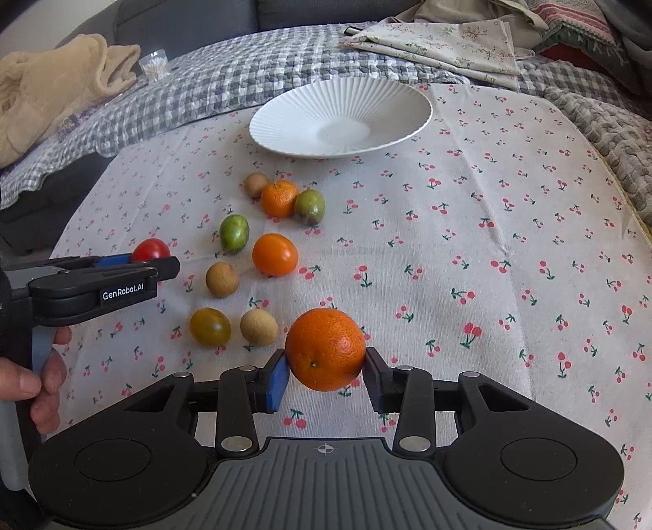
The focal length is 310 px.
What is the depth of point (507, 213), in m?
0.245
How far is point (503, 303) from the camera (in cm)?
19.9
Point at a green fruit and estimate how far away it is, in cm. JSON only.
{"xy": [234, 228], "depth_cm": 25.5}
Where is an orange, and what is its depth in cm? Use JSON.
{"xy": [324, 343], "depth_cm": 12.0}
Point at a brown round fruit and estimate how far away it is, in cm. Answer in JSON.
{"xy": [223, 280], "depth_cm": 23.0}
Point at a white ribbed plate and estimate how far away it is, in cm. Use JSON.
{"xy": [338, 116], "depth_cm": 36.4}
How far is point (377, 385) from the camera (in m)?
0.099
